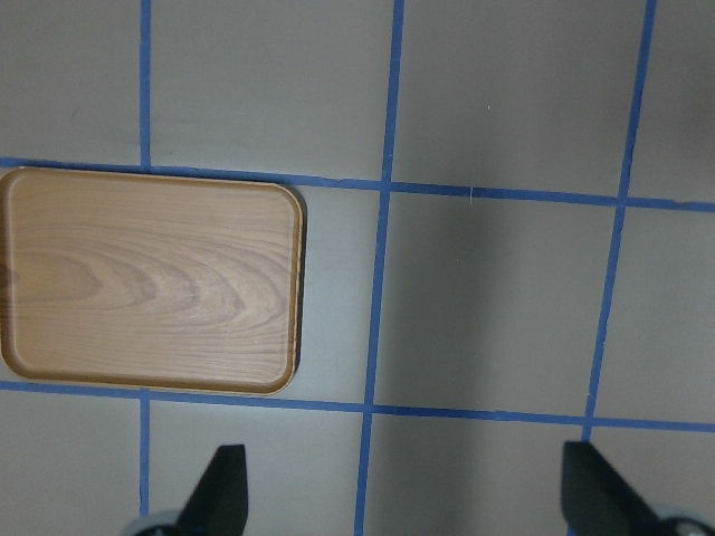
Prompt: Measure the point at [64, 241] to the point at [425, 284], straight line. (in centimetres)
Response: 37.3

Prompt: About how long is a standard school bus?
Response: A full-size school bus is usually about 11 to 14 metres long.

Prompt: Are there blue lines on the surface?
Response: Yes, blue lines cross the surface in a grid.

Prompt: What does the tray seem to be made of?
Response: It seems to be made of wood, or something with a wood-grain finish.

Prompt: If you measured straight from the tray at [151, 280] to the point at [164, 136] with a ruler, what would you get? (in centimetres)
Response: 14.7

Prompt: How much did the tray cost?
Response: Can't tell from the photo.

